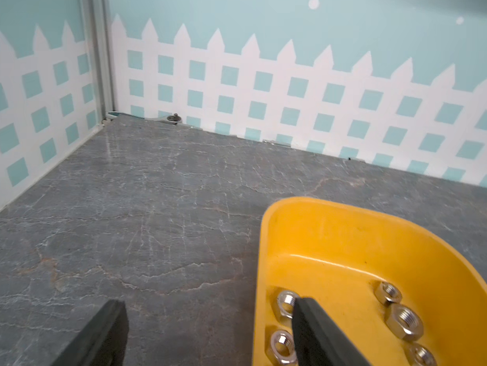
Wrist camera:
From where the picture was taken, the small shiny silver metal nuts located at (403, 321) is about 22 centimetres away.
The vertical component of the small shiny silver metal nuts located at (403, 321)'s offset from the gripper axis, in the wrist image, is 12 centimetres down.
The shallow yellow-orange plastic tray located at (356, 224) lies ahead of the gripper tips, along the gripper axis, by 14 centimetres.
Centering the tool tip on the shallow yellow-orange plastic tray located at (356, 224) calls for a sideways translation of 14 centimetres right.
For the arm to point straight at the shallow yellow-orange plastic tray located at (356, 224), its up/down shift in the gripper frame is 7 centimetres down.
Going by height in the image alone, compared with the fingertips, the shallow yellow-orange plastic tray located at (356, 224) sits higher.
